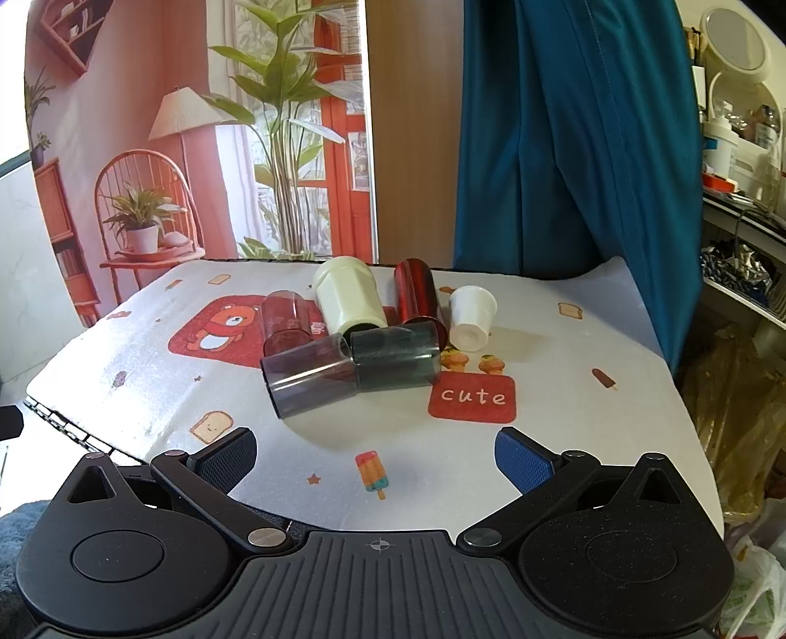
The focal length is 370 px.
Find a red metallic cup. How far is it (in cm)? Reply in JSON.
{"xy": [418, 303], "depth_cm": 44.9}
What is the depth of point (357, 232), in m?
0.88
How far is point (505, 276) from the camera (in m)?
0.62
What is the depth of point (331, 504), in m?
0.29
